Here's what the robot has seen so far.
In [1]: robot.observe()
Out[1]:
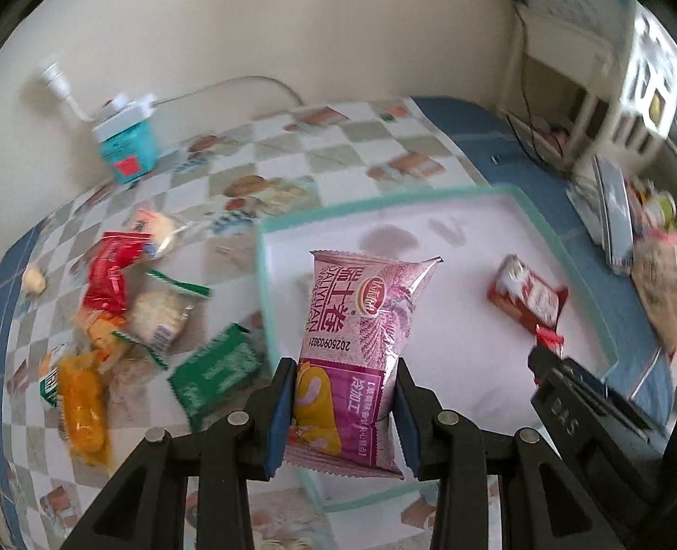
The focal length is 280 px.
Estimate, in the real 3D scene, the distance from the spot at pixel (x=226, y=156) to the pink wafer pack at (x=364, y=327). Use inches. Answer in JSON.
{"estimate_in": 14.6}
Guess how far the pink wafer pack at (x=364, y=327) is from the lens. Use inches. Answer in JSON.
{"estimate_in": 4.0}
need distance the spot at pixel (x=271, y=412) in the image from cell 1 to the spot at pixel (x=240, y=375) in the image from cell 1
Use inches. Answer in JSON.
{"estimate_in": 4.3}
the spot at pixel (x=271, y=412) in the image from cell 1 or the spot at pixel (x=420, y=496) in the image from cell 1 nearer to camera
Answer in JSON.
{"estimate": "spot at pixel (x=271, y=412) in the image from cell 1"}
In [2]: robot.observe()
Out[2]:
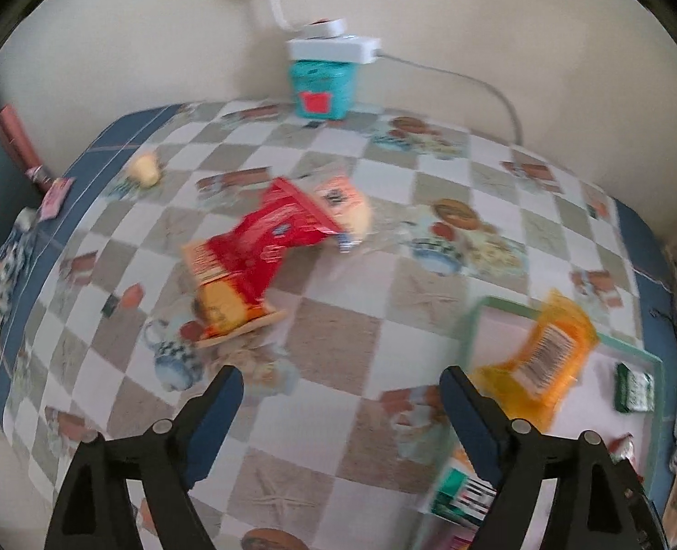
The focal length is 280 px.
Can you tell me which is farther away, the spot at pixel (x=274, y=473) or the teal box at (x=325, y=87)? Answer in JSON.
{"estimate": "teal box at (x=325, y=87)"}
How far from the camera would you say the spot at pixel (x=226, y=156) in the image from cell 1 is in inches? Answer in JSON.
{"estimate_in": 14.4}
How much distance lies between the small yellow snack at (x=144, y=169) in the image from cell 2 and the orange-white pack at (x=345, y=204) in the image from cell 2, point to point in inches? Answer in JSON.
{"estimate_in": 11.0}
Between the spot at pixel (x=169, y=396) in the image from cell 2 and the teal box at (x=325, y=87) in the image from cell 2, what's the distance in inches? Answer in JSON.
{"estimate_in": 15.1}
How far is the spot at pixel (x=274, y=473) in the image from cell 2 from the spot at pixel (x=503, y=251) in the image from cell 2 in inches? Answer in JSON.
{"estimate_in": 11.0}
